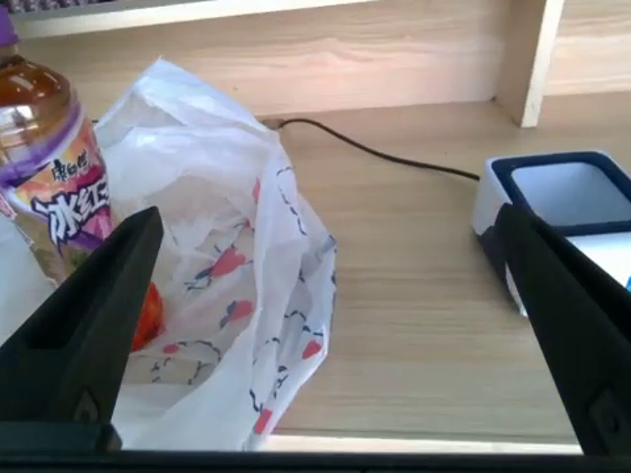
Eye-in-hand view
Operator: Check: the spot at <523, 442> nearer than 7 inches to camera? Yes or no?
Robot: no
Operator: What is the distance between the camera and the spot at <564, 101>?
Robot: Somewhere near 23.0 inches.
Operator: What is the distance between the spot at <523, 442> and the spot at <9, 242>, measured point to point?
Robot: 13.4 inches
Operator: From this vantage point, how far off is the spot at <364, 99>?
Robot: About 25.0 inches.
